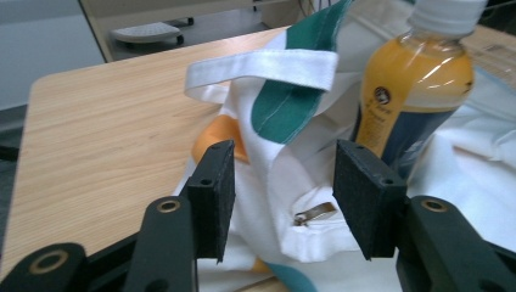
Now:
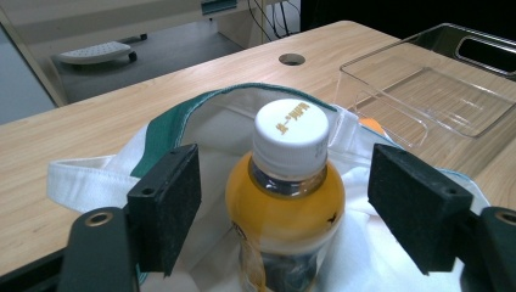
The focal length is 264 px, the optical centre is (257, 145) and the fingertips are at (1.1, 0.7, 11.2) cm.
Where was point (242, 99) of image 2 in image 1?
[375, 8]
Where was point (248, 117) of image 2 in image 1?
[372, 30]
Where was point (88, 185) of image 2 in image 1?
[253, 59]
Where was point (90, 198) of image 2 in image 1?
[258, 66]
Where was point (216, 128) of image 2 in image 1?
[342, 39]
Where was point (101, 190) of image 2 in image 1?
[267, 61]
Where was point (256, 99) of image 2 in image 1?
[387, 9]
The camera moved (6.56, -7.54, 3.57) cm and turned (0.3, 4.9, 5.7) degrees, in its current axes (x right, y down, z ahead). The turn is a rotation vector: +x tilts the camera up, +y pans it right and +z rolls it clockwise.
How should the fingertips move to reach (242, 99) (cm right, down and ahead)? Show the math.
In image 1: (375, 8)
Lens distortion: small
Corrected for the turn = (375, 8) rotated by (-0.3, -4.9, -5.7) degrees = (335, 4)
Disparity in y = 4 - 99 = -95 px
Pixels from centre = 4 - 145 = -141 px
Depth = (focal length × move down - pixels from centre × move ahead) / disparity = (264 × (-7.54) - (-141) × 3.57) / (-95) = (-1990.56 - (-503.37)) / (-95) = -1487.19 / (-95) = 15.7 cm
Right of the camera = (x - centre x) × depth / focal length = (242 - 257) × 15.7 / 264 = -0.9 cm
Down from the camera = (y - centre y) × depth / focal length = (99 - 145) × 15.7 / 264 = -2.7 cm
From the fingertips = (right, down, depth) - fingertips = (-0.9, -2.7, 15.7) - (1.1, 0.7, 11.2) = (-2.0, -3.4, 4.5) cm
Between the fingers? no
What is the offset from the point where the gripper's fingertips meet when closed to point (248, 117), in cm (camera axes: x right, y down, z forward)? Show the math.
In image 1: (372, 30)
Lens distortion: small
Corrected for the turn = (372, 30) rotated by (-0.3, -4.9, -5.7) degrees = (334, 26)
Disparity in y = 26 - 117 = -91 px
Pixels from centre = 26 - 145 = -119 px
Depth = (focal length × move down - pixels from centre × move ahead) / disparity = (264 × (-7.54) - (-119) × 3.57) / (-91) = (-1990.56 - (-424.83)) / (-91) = -1565.73 / (-91) = 17.2 cm
Right of the camera = (x - centre x) × depth / focal length = (248 - 257) × 17.2 / 264 = -0.6 cm
Down from the camera = (y - centre y) × depth / focal length = (117 - 145) × 17.2 / 264 = -1.8 cm
From the fingertips = (right, down, depth) - fingertips = (-0.6, -1.8, 17.2) - (1.1, 0.7, 11.2) = (-1.7, -2.5, 6.0) cm
Between the fingers? no
